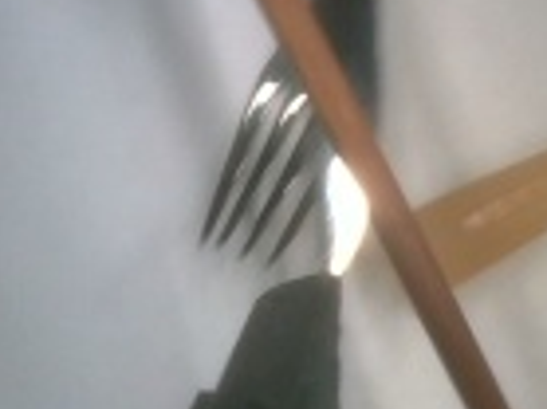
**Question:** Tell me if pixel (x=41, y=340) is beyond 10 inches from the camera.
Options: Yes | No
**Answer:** No

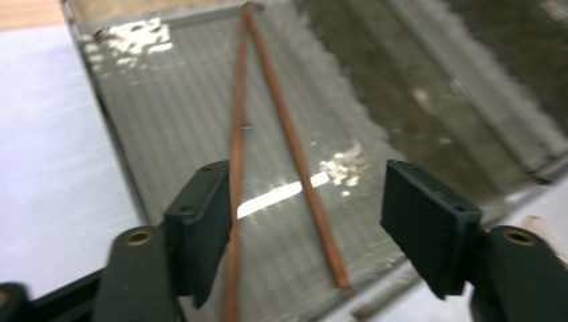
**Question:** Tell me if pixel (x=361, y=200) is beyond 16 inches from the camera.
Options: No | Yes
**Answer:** No

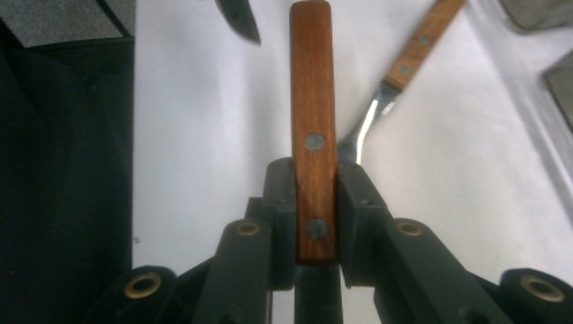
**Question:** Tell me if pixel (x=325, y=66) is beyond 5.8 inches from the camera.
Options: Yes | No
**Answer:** No

